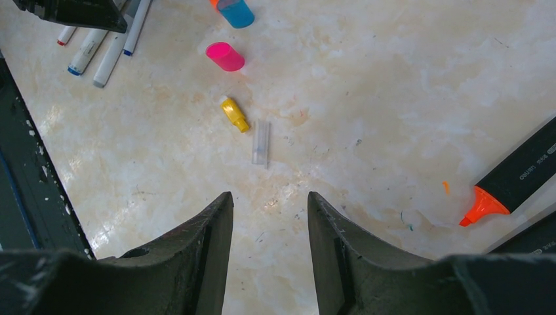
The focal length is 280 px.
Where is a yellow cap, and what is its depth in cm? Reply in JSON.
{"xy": [228, 105], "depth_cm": 27.0}
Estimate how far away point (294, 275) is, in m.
0.246
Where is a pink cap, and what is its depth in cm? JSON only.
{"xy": [221, 52], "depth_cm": 25.7}
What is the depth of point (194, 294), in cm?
7.5
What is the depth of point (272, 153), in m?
0.264
